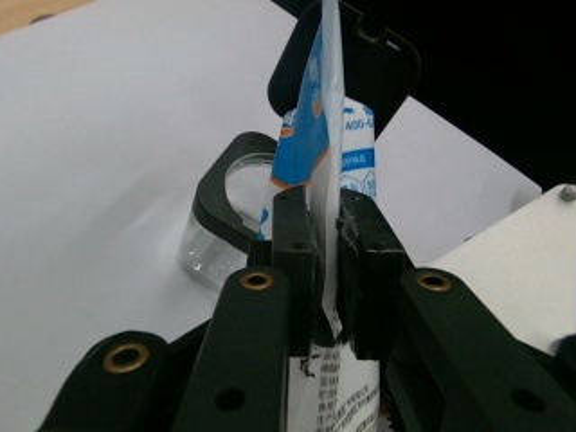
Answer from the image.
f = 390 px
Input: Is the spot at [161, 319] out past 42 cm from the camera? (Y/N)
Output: N.
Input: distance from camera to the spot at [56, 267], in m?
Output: 0.238 m.
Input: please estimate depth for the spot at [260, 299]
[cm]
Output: 6.9 cm.
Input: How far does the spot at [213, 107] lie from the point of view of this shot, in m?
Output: 0.360 m.
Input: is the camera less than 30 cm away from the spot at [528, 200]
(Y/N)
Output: N.
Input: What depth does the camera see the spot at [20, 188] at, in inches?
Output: 10.1 in.
